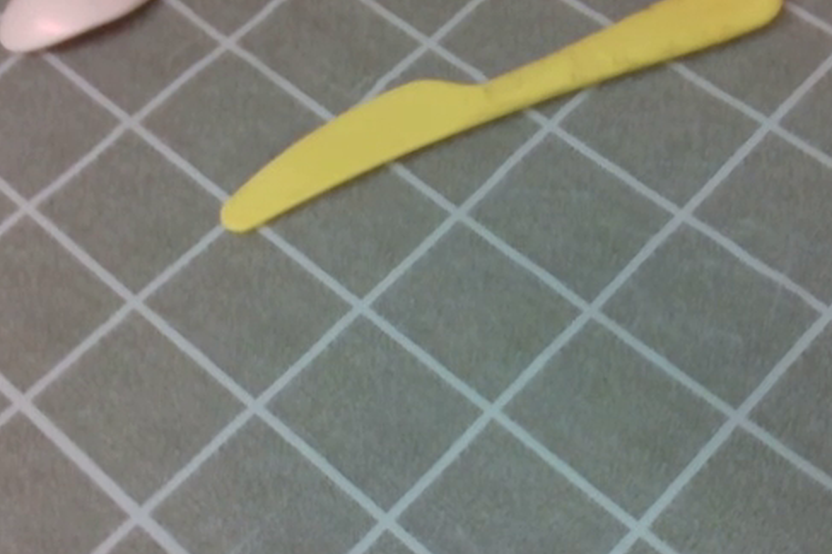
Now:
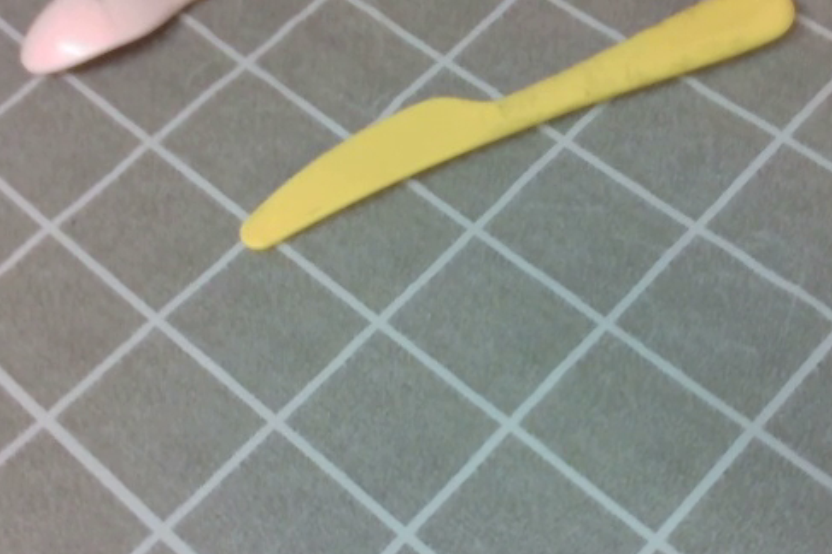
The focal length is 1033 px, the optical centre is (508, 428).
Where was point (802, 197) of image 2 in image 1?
[788, 185]
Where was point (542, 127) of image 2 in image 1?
[528, 111]
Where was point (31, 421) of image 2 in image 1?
[7, 404]
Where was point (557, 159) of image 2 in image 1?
[543, 144]
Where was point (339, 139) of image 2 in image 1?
[322, 121]
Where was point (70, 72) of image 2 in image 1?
[49, 51]
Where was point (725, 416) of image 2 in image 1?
[709, 404]
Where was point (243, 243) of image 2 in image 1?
[223, 226]
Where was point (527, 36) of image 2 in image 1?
[513, 20]
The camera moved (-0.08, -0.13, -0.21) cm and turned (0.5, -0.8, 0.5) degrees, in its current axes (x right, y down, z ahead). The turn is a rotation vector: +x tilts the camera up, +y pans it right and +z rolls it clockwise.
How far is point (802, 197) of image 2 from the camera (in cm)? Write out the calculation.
Match in image 1: (788, 185)
Lens distortion: small
With the camera's turn undone = (788, 185) rotated by (-0.5, 0.8, -0.5) degrees = (801, 191)
Disparity in y = 191 - 197 = -6 px, too small to triangulate
Depth ~ 29.5 cm
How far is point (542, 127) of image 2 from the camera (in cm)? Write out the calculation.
Match in image 1: (528, 111)
Lens distortion: small
With the camera's turn undone = (528, 111) rotated by (-0.5, 0.8, -0.5) degrees = (540, 121)
Disparity in y = 121 - 127 = -6 px, too small to triangulate
Depth ~ 31.0 cm
